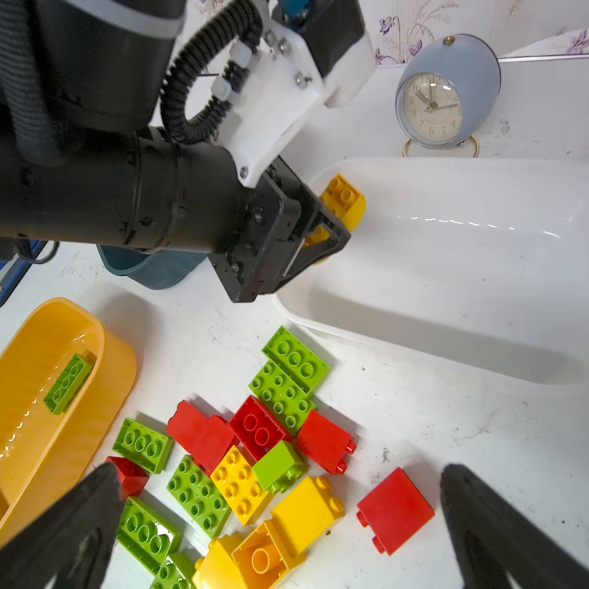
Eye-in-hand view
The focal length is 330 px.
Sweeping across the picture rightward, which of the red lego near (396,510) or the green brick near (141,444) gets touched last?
the red lego

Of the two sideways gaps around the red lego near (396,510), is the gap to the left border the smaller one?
no

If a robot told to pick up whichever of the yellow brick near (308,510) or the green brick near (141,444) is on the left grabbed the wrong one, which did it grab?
the yellow brick

